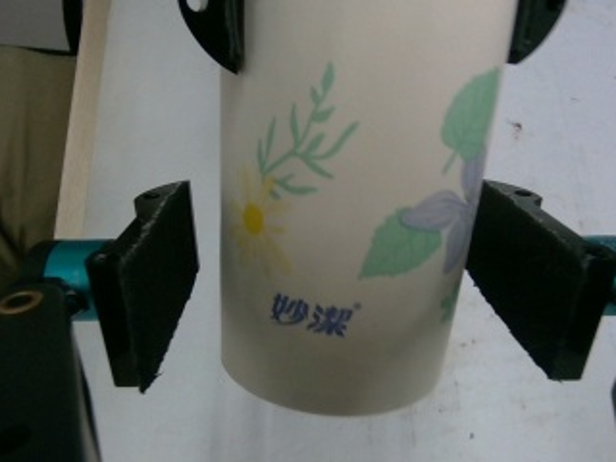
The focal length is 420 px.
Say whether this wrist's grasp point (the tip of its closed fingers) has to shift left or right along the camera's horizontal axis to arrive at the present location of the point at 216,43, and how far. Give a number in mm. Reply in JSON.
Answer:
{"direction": "left", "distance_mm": 21}

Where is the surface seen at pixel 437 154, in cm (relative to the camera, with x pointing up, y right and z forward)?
(1.2, 2.0, 6.6)

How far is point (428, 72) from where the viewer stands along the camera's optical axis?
0.063m

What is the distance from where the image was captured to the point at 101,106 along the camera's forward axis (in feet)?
0.719

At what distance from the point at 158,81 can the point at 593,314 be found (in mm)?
228

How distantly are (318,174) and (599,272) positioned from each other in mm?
47

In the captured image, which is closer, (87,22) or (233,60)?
(233,60)

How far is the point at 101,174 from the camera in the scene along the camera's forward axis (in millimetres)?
210

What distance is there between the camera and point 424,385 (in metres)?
0.086

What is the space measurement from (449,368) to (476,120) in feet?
0.617

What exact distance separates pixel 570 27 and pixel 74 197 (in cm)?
36.2

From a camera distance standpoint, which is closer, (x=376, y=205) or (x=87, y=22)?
(x=376, y=205)

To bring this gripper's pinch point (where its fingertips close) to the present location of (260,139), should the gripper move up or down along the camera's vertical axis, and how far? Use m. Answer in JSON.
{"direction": "up", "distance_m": 0.021}

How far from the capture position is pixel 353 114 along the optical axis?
0.207 ft

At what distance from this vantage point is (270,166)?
68 millimetres

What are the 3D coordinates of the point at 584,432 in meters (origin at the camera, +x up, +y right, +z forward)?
(-0.112, 0.153, 0.235)

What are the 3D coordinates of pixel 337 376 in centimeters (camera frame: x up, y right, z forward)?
(-2.7, 0.6, 7.8)

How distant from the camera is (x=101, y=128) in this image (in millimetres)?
216

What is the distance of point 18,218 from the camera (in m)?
0.296

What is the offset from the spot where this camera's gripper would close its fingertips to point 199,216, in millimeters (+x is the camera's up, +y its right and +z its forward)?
(14, -62, 103)

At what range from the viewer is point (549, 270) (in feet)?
0.245

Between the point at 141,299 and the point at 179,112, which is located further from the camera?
the point at 179,112

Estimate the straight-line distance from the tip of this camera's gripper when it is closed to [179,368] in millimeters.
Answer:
121

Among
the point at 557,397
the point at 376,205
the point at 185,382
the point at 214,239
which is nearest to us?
the point at 376,205

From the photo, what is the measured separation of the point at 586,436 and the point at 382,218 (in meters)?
0.249

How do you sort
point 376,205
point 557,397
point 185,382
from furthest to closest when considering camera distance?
point 557,397 → point 185,382 → point 376,205

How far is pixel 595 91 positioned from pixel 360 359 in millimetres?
330
